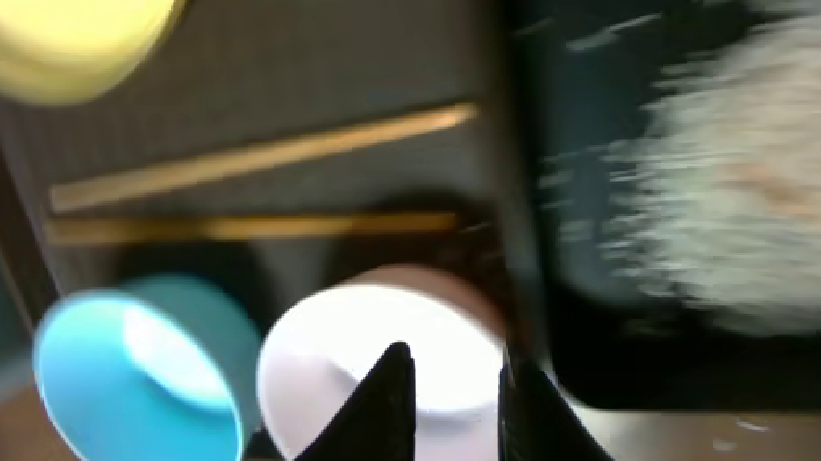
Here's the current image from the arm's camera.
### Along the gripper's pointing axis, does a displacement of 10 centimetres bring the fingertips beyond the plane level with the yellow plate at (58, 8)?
no

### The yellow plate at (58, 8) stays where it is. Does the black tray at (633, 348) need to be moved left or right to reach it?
left

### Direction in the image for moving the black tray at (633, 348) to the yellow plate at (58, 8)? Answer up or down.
up

